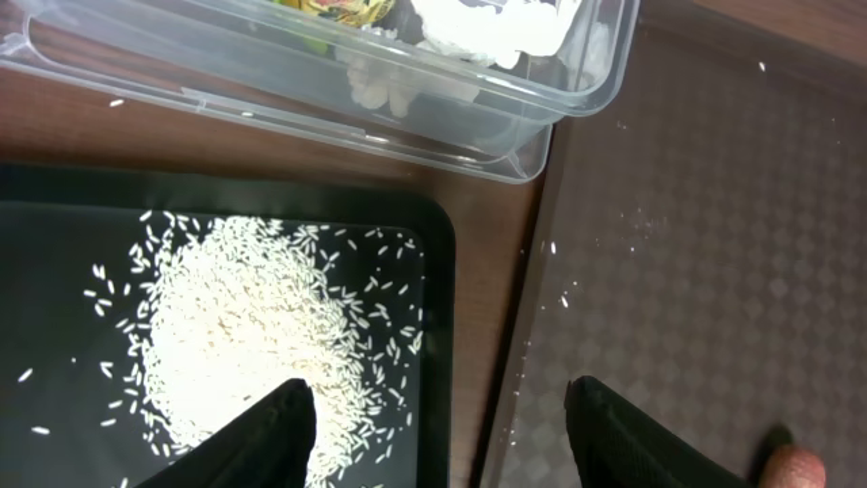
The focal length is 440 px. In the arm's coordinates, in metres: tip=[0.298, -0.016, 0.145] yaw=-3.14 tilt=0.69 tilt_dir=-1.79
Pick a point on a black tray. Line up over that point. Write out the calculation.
Black tray: at (71, 209)
Where the gripper would land: (385, 363)
Gap right in the picture ≈ -0.169 m
Gap up in the picture ≈ 0.077 m
Picture right, in the arm's axes = (cos(yaw), sin(yaw)) = (cos(-3.14), sin(-3.14)) = (-1.000, -0.002)
Picture up, in the arm's axes = (-sin(yaw), cos(yaw)) = (0.002, -1.000)
Move = gap right * picture right + gap up * picture up = -0.169 * (-1.000, -0.002) + 0.077 * (0.002, -1.000) = (0.169, -0.077) m
New position = tip + move = (0.298, -0.016) + (0.169, -0.077) = (0.467, -0.093) m
Distance to move = sqrt(0.169^2 + (-0.077)^2) = 0.186 m
Lined up before moving (within 0.02 m)? 0.186 >= 0.02, so no
